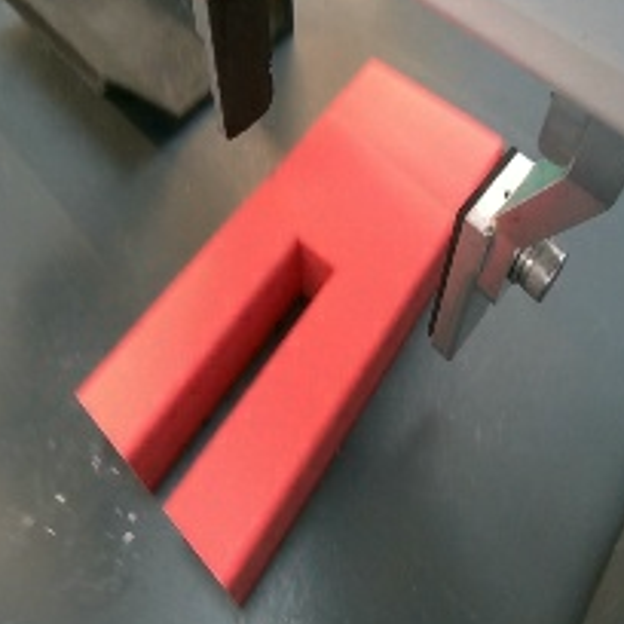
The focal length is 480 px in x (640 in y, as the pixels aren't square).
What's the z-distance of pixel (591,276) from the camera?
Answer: 18.2 centimetres
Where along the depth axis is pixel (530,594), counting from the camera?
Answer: 13.8 centimetres
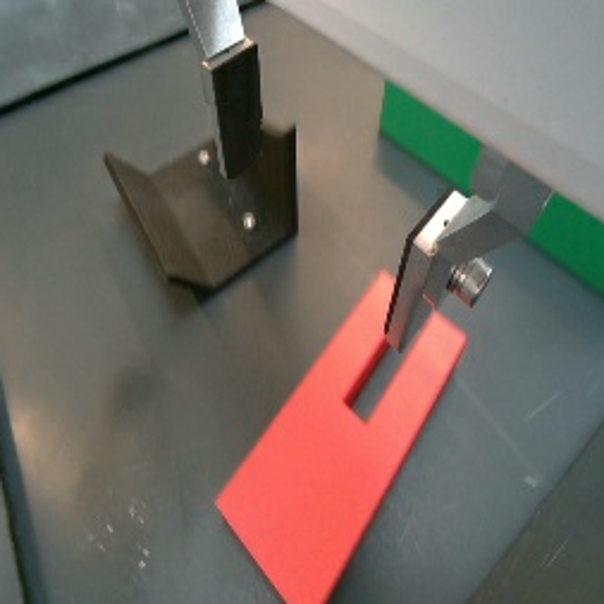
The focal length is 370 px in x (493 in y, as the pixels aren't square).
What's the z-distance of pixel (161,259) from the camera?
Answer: 24.1 centimetres
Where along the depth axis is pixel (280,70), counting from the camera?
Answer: 41.5 centimetres
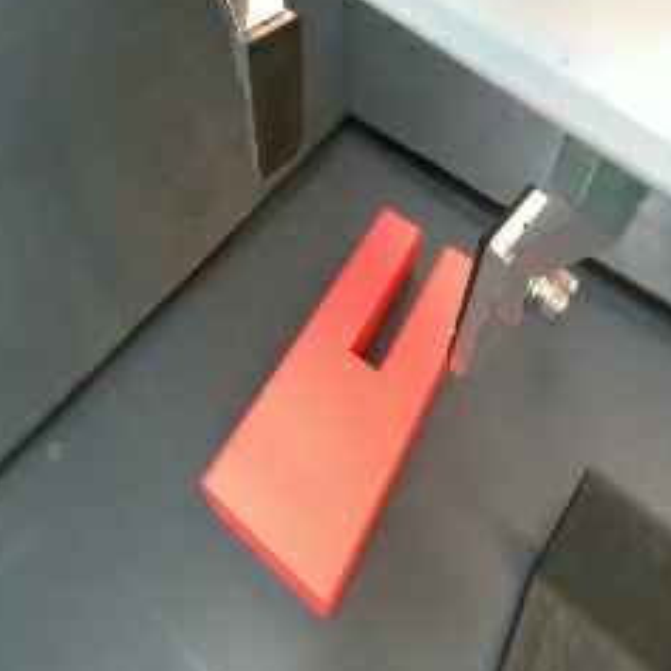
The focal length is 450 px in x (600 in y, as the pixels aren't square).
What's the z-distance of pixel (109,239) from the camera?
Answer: 22.4 centimetres
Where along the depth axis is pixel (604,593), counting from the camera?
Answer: 17.2 centimetres
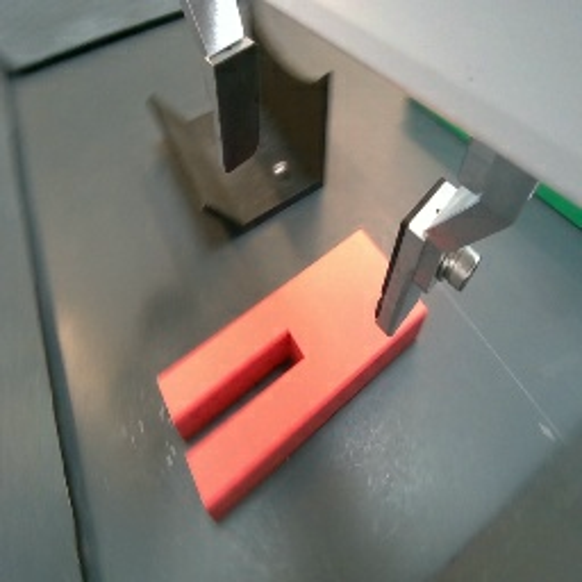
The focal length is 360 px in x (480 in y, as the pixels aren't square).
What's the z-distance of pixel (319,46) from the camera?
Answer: 40.4 centimetres
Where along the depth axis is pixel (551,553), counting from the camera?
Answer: 15.3 centimetres
